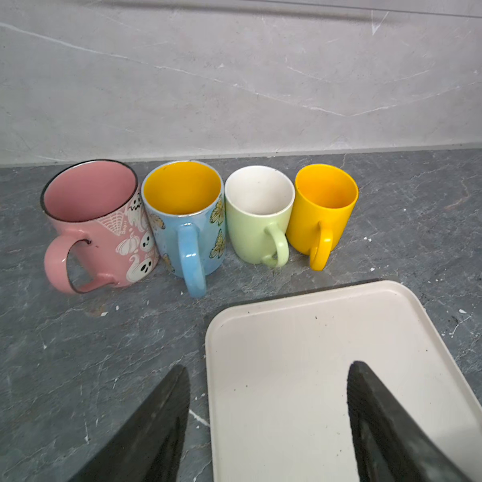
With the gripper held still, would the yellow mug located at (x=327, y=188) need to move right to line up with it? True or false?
False
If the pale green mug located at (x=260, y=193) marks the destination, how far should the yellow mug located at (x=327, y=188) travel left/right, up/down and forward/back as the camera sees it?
9.3 cm to the left, 0.9 cm down and 1.9 cm back
